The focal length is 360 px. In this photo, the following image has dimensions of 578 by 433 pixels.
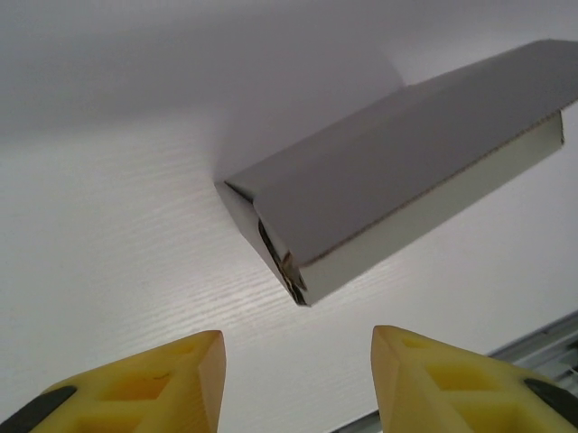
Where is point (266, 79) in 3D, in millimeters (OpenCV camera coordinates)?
(-12, -84, 217)

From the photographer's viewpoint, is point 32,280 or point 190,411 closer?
point 190,411

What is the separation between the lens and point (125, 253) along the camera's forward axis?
20.7 centimetres

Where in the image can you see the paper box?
(397, 172)

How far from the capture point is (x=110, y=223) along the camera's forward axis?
0.660 feet

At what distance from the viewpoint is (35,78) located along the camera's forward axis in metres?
0.18

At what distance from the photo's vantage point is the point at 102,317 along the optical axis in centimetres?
20.8

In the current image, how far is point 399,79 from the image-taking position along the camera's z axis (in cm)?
24.8

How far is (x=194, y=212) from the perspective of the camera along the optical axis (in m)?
0.22

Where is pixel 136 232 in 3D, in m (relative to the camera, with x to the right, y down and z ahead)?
(-0.087, 0.009, 0.207)

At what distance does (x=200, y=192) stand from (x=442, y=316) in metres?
0.23

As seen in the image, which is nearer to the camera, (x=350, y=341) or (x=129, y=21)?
(x=129, y=21)

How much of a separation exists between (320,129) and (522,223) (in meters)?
0.21

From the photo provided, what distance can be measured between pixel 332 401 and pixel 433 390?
0.793 feet

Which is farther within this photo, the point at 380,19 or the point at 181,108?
the point at 380,19

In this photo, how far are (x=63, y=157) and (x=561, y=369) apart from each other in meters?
0.46

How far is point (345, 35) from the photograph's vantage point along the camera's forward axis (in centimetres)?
22.9

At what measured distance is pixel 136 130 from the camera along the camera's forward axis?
198mm
